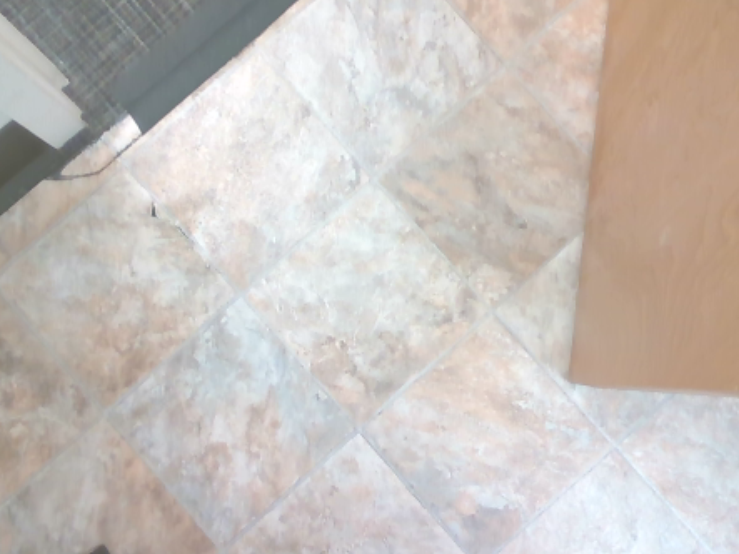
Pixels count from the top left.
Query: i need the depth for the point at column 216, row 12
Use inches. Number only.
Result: 46.5
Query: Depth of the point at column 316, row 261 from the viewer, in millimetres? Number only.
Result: 1138
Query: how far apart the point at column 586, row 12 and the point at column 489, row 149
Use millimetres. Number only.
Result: 195
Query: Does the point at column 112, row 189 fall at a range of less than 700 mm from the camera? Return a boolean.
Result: False
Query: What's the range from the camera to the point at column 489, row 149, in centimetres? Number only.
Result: 115.3
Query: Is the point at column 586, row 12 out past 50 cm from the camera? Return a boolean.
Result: True
